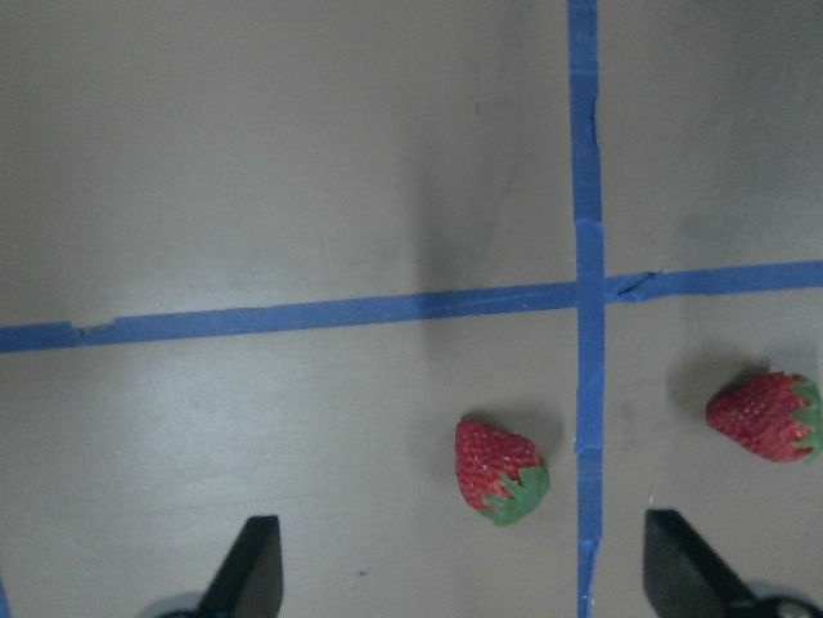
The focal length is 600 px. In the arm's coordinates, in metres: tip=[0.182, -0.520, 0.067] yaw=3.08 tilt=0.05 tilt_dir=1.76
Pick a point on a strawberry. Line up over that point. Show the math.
Strawberry: pixel (502, 469)
Going straight down, the gripper lands at: (443, 432)
Gap right in the image ≈ 0.018 m
Gap up in the image ≈ -0.003 m
Image right, in the arm's axes = (cos(yaw), sin(yaw)) = (cos(3.08), sin(3.08)) = (-0.998, 0.062)
Image up, in the arm's axes = (-sin(yaw), cos(yaw)) = (-0.062, -0.998)
Move = gap right · image right + gap up · image up = 0.018 · (-0.998, 0.062) + (-0.003) · (-0.062, -0.998) = (-0.018, 0.004) m
Target = tip + move = (0.182, -0.520) + (-0.018, 0.004) = (0.164, -0.516) m
Length of the move = √((-0.018)² + 0.004²) = 0.018 m
Lined up before moving (within 0.02 m)? 0.018 < 0.02, so yes
